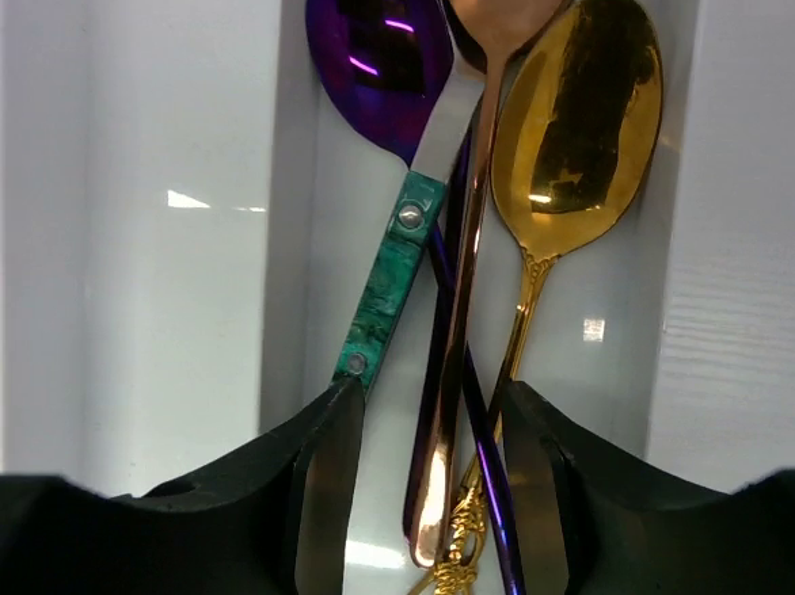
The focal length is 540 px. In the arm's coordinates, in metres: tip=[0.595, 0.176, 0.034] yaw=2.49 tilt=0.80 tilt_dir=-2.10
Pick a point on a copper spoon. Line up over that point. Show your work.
Copper spoon: at (455, 346)
Spot straight below the gripper: (435, 383)
Gap right in the image ≈ 0.006 m
Gap up in the image ≈ 0.012 m
Image right, in the arm's axes = (cos(yaw), sin(yaw)) = (cos(2.49), sin(2.49)) = (-0.795, 0.606)
Image up, in the arm's axes = (-sin(yaw), cos(yaw)) = (-0.606, -0.795)
Move = gap right × image right + gap up × image up = 0.006 × (-0.795, 0.606) + 0.012 × (-0.606, -0.795) = (-0.012, -0.006) m
Target = tip + move = (0.595, 0.176) + (-0.012, -0.006) = (0.583, 0.170) m
Distance to move = √((-0.012)² + (-0.006)²) = 0.013 m
Lined up to begin with (within 0.02 m)? 0.013 < 0.02, so yes
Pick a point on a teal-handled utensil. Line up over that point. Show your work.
Teal-handled utensil: at (385, 293)
Spot straight below the gripper: (435, 383)
Gap right in the image ≈ -0.013 m
Gap up in the image ≈ 0.027 m
Image right, in the arm's axes = (cos(yaw), sin(yaw)) = (cos(2.49), sin(2.49)) = (-0.795, 0.606)
Image up, in the arm's axes = (-sin(yaw), cos(yaw)) = (-0.606, -0.795)
Move = gap right × image right + gap up × image up = -0.013 × (-0.795, 0.606) + 0.027 × (-0.606, -0.795) = (-0.006, -0.029) m
Target = tip + move = (0.595, 0.176) + (-0.006, -0.029) = (0.589, 0.147) m
Distance to move = √((-0.006)² + (-0.029)²) = 0.030 m
Lined up to begin with (within 0.02 m)? 0.030 ≥ 0.02, so no
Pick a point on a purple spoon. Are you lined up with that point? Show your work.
Purple spoon: at (373, 53)
Spot straight below the gripper: (435, 383)
Gap right in the image ≈ -0.013 m
Gap up in the image ≈ 0.092 m
Image right, in the arm's axes = (cos(yaw), sin(yaw)) = (cos(2.49), sin(2.49)) = (-0.795, 0.606)
Image up, in the arm's axes = (-sin(yaw), cos(yaw)) = (-0.606, -0.795)
Move = gap right × image right + gap up × image up = -0.013 × (-0.795, 0.606) + 0.092 × (-0.606, -0.795) = (-0.045, -0.081) m
Target = tip + move = (0.595, 0.176) + (-0.045, -0.081) = (0.550, 0.095) m
Distance to move = √((-0.045)² + (-0.081)²) = 0.093 m
Lined up (within 0.02 m)? 0.093 ≥ 0.02, so no
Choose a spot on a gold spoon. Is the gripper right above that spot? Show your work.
Gold spoon: at (577, 115)
Spot straight below the gripper: (435, 383)
Gap right in the image ≈ 0.039 m
Gap up in the image ≈ 0.071 m
Image right, in the arm's axes = (cos(yaw), sin(yaw)) = (cos(2.49), sin(2.49)) = (-0.795, 0.606)
Image up, in the arm's axes = (-sin(yaw), cos(yaw)) = (-0.606, -0.795)
Move = gap right × image right + gap up × image up = 0.039 × (-0.795, 0.606) + 0.071 × (-0.606, -0.795) = (-0.074, -0.033) m
Target = tip + move = (0.595, 0.176) + (-0.074, -0.033) = (0.521, 0.143) m
Distance to move = √((-0.074)² + (-0.033)²) = 0.081 m
Lined up (within 0.02 m)? 0.081 ≥ 0.02, so no
